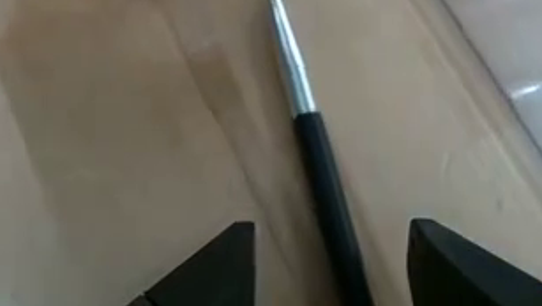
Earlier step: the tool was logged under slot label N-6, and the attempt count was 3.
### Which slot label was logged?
The logged slot label was N-6.

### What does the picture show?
A thin rod-like tool with a black handle and a silver metal section lies on a brown surface, with two dark gripper fingers at the bottom edge.

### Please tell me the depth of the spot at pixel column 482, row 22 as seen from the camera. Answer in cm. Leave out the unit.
14.7

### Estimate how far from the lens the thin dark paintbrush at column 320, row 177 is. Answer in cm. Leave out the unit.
12.3

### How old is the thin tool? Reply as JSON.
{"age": null, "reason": "can't tell from the photo"}

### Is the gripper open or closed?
Open

